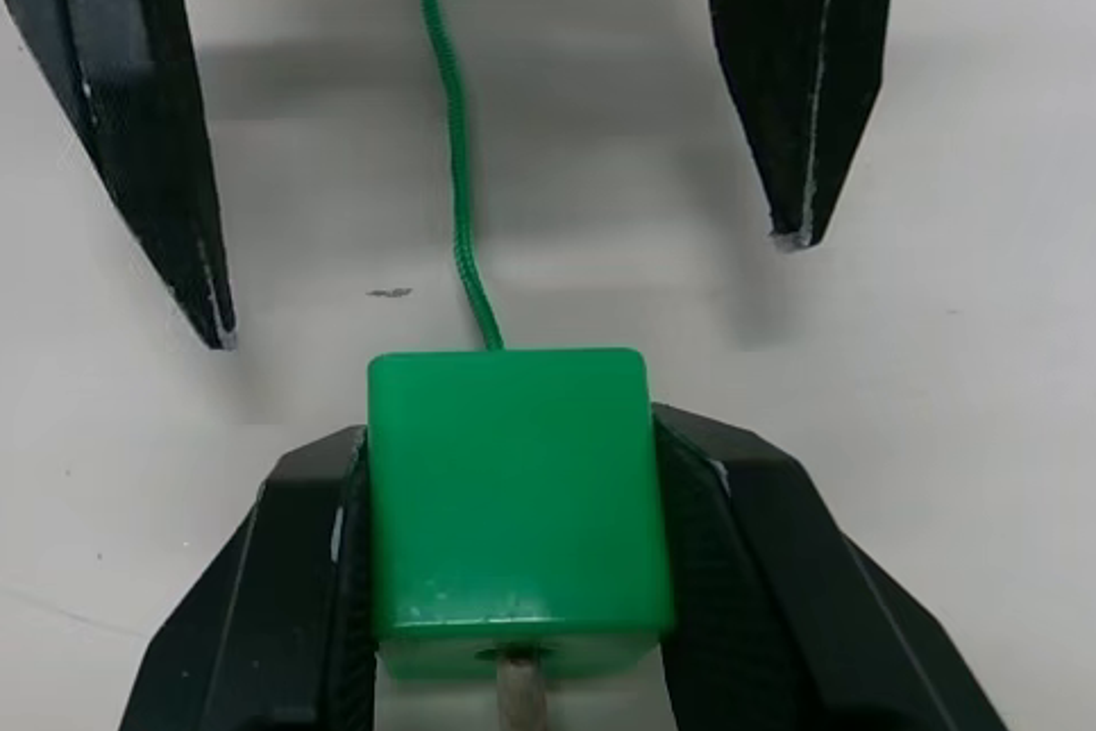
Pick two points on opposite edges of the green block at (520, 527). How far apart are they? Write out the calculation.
Actual span ≈ 2.8 cm
Opposite edges: (515, 353), (524, 648)
Apparent span = √((524 − 515)² + (648 − 353)²) = 295 px
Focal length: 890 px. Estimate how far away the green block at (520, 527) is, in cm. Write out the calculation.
Depth = focal length × actual span / apparent span = 890 × 2.8 / 295 = 8.4 cm
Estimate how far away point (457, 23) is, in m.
0.137
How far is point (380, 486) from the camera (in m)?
0.083
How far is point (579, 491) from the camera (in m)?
0.083
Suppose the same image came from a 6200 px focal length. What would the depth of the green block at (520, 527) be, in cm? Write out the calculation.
Depth = focal length × actual span / apparent span = 6200 × 2.8 / 295 = 58.8 cm
